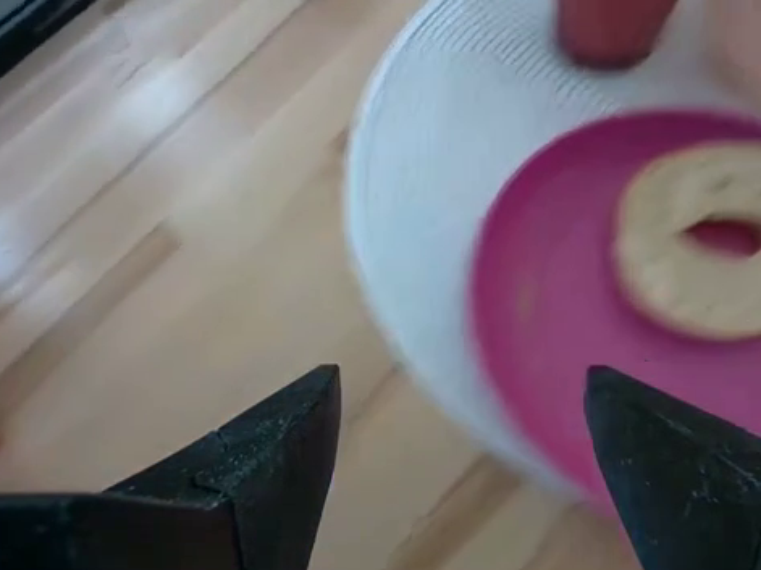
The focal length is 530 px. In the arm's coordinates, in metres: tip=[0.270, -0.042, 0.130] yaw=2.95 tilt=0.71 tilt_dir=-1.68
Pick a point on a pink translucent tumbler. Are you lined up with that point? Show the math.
Pink translucent tumbler: pixel (608, 29)
Where the gripper would land, going straight down: (461, 445)
Error right in the image ~ 0.081 m
Error up in the image ~ 0.205 m
Image right, in the arm's axes = (cos(yaw), sin(yaw)) = (cos(2.95), sin(2.95)) = (-0.982, 0.190)
Image up, in the arm's axes = (-sin(yaw), cos(yaw)) = (-0.190, -0.982)
Move = error right * image right + error up * image up = 0.081 * (-0.982, 0.190) + 0.205 * (-0.190, -0.982) = (-0.118, -0.186) m
New position = tip + move = (0.270, -0.042) + (-0.118, -0.186) = (0.152, -0.228) m
Distance to move = sqrt((-0.118)**2 + (-0.186)**2) = 0.220 m
Lined up (within 0.02 m)? 0.220 >= 0.02, so no
